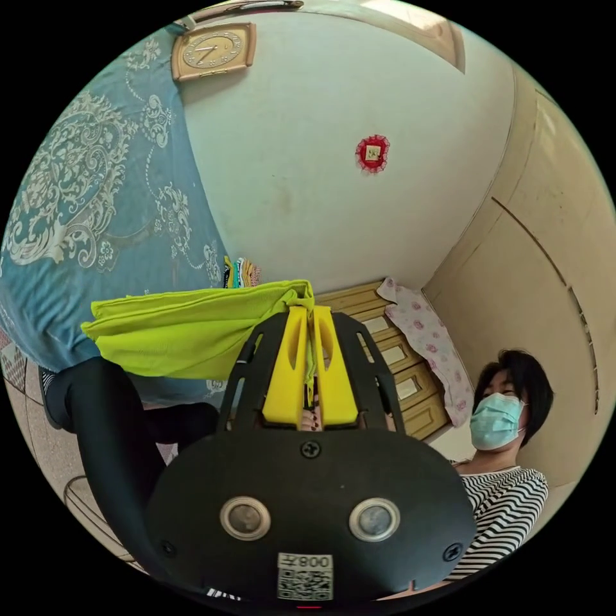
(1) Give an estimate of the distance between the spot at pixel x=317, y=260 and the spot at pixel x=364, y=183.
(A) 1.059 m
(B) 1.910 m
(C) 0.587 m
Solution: (A) 1.059 m
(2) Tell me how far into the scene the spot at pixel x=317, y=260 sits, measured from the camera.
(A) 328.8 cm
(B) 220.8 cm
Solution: (B) 220.8 cm
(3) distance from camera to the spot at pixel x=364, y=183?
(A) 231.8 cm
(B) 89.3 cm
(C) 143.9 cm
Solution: (C) 143.9 cm
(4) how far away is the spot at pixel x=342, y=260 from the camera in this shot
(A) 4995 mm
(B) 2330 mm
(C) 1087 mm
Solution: (B) 2330 mm
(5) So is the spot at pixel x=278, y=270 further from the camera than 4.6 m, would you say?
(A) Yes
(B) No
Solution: (B) No
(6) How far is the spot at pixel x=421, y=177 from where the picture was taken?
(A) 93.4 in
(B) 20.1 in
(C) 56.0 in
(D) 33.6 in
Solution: (C) 56.0 in
